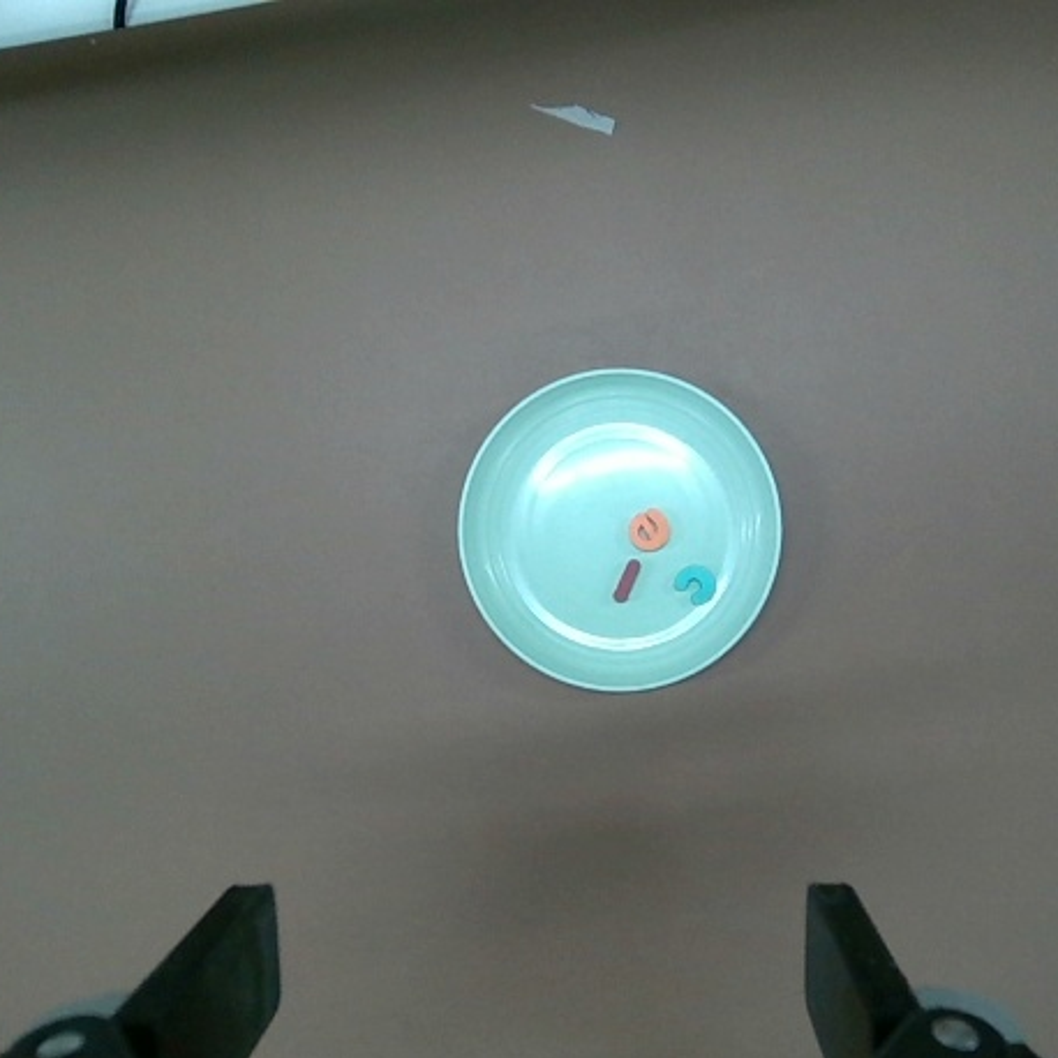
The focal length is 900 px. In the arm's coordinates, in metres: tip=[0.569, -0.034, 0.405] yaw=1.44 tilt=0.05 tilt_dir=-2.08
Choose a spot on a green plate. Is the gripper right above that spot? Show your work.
Green plate: pixel (601, 449)
Going straight down, the gripper lands at: (615, 618)
Error right in the picture ≈ -0.007 m
Error up in the picture ≈ 0.107 m
Picture right, in the arm's axes = (cos(yaw), sin(yaw)) = (cos(1.44), sin(1.44)) = (0.130, 0.991)
Picture up, in the arm's axes = (-sin(yaw), cos(yaw)) = (-0.991, 0.130)
Move = error right × picture right + error up × picture up = -0.007 × (0.130, 0.991) + 0.107 × (-0.991, 0.130) = (-0.107, 0.007) m
New position = tip + move = (0.569, -0.034) + (-0.107, 0.007) = (0.462, -0.027) m
Length of the move = √((-0.107)² + 0.007²) = 0.107 m
Lined up (within 0.02 m)? 0.107 ≥ 0.02, so no
